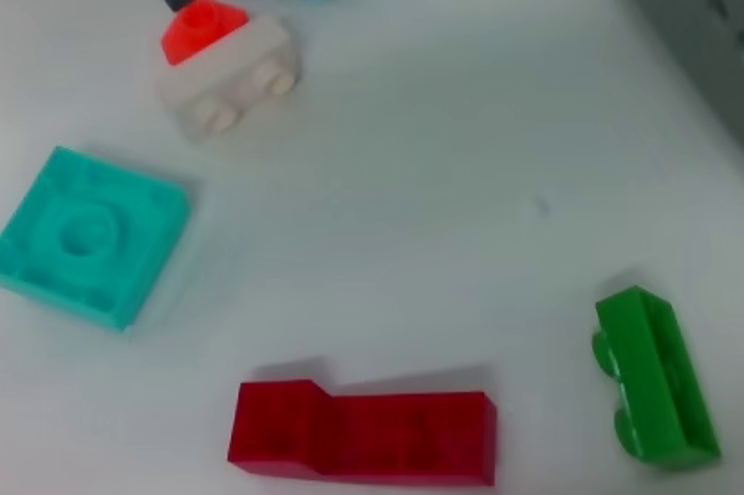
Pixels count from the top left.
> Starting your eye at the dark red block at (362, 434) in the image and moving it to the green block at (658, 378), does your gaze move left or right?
Right
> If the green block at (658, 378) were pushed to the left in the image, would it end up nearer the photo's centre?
Yes
